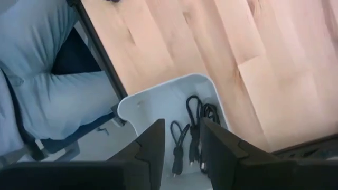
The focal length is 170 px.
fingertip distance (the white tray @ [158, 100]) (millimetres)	205
